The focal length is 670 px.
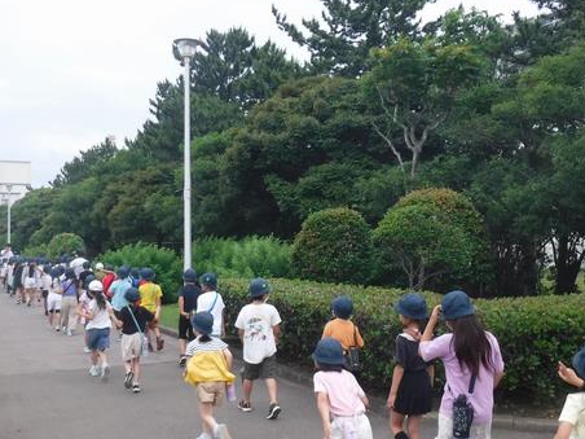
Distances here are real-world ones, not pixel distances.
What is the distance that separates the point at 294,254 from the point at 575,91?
6.15 meters

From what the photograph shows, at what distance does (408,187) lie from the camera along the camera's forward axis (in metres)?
16.0

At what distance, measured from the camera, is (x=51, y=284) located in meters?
15.7

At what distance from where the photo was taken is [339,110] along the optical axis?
20473mm

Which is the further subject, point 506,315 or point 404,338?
point 506,315

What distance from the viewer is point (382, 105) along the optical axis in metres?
17.3

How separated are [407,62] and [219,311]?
9.06 m

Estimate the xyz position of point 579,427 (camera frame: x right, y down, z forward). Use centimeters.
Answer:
(150, 110, 361)

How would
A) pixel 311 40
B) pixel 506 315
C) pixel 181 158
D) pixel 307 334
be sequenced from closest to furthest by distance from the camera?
pixel 506 315
pixel 307 334
pixel 311 40
pixel 181 158

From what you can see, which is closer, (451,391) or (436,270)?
(451,391)

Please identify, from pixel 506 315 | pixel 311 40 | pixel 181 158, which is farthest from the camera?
pixel 181 158

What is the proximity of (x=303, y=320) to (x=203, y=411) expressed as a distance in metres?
3.38

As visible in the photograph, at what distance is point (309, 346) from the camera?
9415 mm

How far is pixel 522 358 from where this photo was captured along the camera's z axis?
7137 millimetres

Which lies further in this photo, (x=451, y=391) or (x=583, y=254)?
(x=583, y=254)

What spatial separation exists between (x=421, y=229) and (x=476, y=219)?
1.64 m

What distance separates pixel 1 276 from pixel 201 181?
12.4 meters

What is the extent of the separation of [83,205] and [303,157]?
22.7 m

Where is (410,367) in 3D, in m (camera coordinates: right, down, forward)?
(0.94, 1.18, 5.43)

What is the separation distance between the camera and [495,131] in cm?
1467

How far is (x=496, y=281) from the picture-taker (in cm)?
1636

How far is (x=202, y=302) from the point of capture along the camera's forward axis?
8.52 meters

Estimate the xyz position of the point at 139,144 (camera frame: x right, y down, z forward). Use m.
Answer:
(-9.20, -4.50, 40.07)
